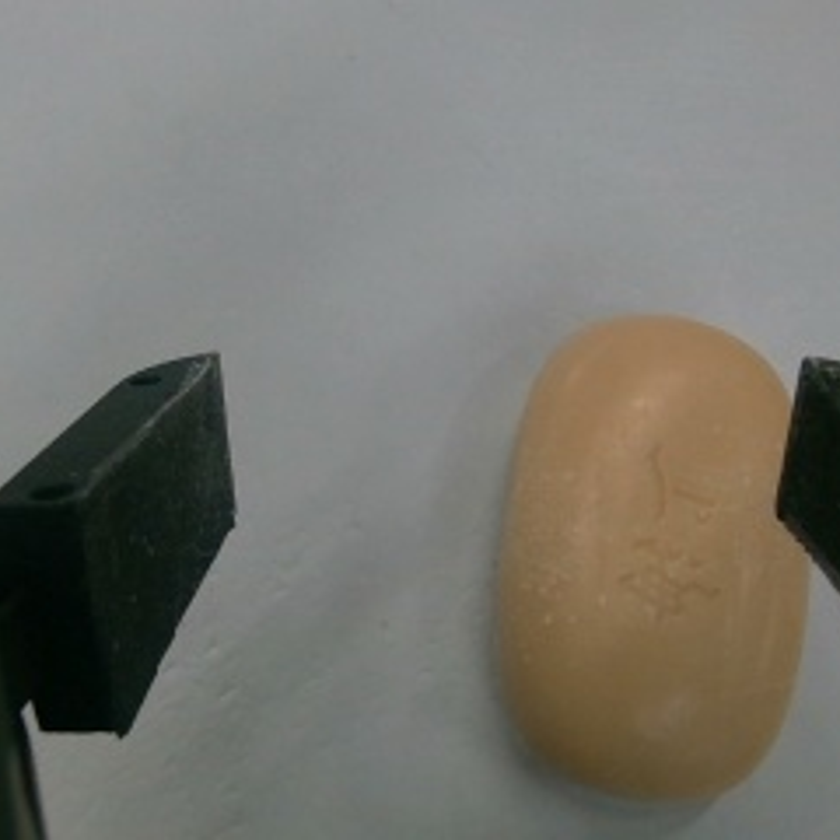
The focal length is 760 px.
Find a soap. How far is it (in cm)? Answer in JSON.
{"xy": [656, 561], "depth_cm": 13.8}
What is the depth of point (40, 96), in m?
0.19
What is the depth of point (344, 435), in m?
0.17
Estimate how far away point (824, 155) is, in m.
0.19
